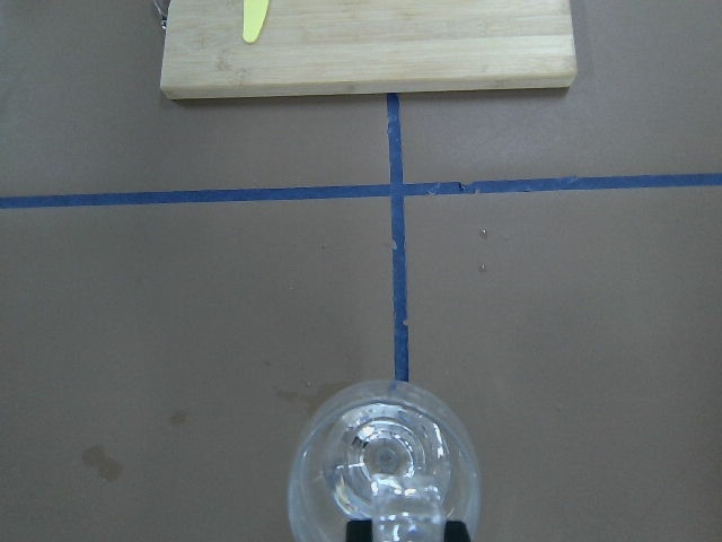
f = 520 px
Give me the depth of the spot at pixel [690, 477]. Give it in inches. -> About 13.7 inches.
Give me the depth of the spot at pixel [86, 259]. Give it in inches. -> About 16.0 inches.
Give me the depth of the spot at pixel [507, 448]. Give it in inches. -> About 14.1 inches.
